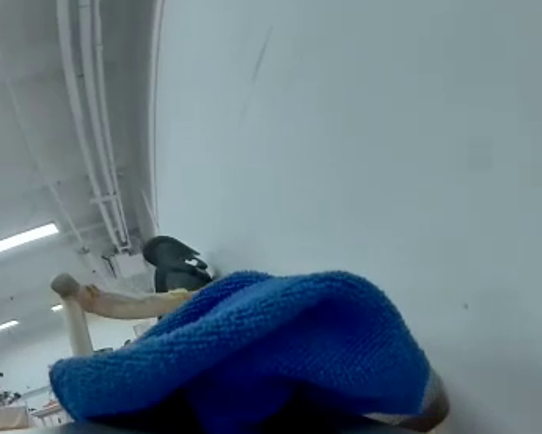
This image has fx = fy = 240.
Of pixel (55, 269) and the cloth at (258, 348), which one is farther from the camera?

pixel (55, 269)

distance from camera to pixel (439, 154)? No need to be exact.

approx. 32 centimetres

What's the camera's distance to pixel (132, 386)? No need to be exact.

approx. 5 centimetres

